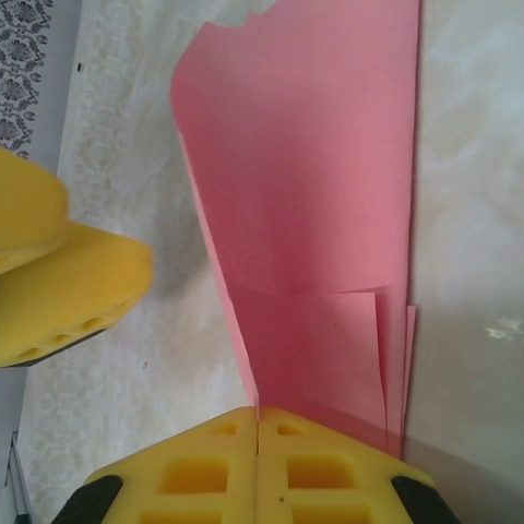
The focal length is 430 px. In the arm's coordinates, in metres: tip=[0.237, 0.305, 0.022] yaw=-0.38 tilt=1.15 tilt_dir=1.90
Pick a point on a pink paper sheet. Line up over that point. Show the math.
Pink paper sheet: at (295, 100)
Where the gripper would land: (303, 427)
Gap right in the picture: about 0.006 m
Gap up in the picture: about 0.085 m
Picture right, in the arm's axes = (cos(yaw), sin(yaw)) = (cos(-0.38), sin(-0.38)) = (0.929, -0.371)
Picture up, in the arm's axes = (-sin(yaw), cos(yaw)) = (0.371, 0.929)
Move = gap right * picture right + gap up * picture up = 0.006 * (0.929, -0.371) + 0.085 * (0.371, 0.929) = (0.037, 0.077) m
Target = tip + move = (0.237, 0.305) + (0.037, 0.077) = (0.274, 0.382) m
Distance to move = sqrt(0.037^2 + 0.077^2) = 0.085 m
Lined up before the move (within 0.02 m)? 0.085 >= 0.02, so no
